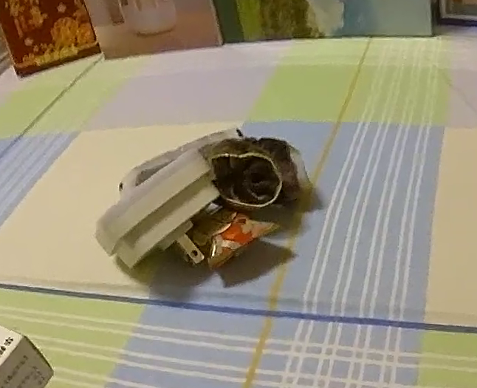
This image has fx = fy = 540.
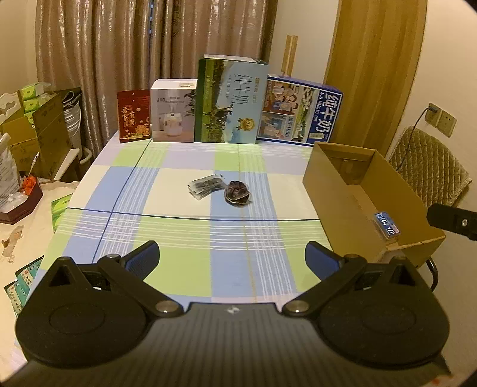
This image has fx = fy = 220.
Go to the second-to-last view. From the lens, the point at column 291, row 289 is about 27.7 centimeters away.
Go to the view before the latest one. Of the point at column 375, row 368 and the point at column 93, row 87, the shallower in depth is the point at column 375, row 368.
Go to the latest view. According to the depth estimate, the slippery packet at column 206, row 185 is 51.0 centimeters from the camera.
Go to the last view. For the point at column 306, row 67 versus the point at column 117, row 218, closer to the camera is the point at column 117, row 218.
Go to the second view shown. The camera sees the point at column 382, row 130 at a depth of 88.1 centimeters.
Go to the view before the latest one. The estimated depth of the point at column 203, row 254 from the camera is 29.6 centimeters.
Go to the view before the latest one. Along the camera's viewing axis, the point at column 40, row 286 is 31.9 centimeters out.
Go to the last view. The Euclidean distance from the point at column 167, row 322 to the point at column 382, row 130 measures 116.4 centimeters.
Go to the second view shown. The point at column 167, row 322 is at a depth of 5.2 centimeters.
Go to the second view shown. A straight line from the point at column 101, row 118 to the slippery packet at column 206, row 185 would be 141.9 centimeters long.
